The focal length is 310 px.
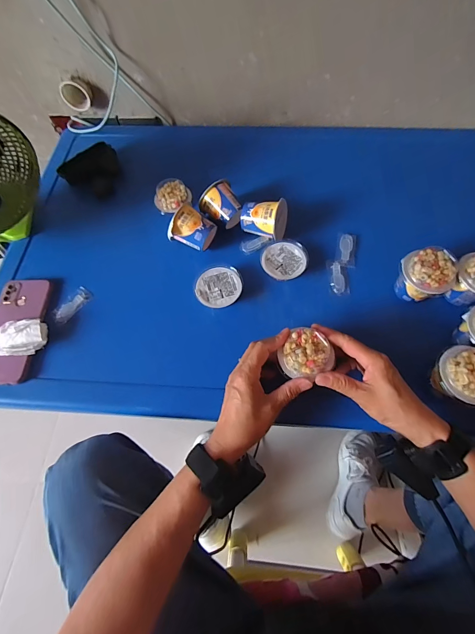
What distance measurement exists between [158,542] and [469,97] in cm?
87.3

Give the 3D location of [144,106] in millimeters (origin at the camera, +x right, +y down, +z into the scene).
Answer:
(-201, -456, 639)

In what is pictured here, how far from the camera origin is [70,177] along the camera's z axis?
575 mm

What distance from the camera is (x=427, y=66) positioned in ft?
1.71

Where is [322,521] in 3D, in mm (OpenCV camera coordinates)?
(215, 512, 805)

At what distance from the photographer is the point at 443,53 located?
501 millimetres

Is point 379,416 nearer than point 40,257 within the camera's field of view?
Yes

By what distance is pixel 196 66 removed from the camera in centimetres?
55.5

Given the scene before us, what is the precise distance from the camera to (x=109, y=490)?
1.153 ft

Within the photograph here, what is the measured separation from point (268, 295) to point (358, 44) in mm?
463

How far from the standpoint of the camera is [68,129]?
2.157ft

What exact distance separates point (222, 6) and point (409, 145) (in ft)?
1.41

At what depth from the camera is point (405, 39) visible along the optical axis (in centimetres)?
48.7

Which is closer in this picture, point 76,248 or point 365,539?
point 76,248

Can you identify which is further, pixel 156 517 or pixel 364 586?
pixel 364 586

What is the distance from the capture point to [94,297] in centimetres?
49.5

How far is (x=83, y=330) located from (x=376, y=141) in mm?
668

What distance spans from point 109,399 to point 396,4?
0.75m

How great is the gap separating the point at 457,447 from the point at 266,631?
318 mm

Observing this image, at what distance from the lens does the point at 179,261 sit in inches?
20.56

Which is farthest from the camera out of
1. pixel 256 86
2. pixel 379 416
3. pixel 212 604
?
pixel 256 86

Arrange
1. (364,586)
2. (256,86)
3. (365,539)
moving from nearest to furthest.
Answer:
(364,586) → (256,86) → (365,539)

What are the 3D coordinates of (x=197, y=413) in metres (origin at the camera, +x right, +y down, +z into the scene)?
(-0.060, 0.141, 0.470)
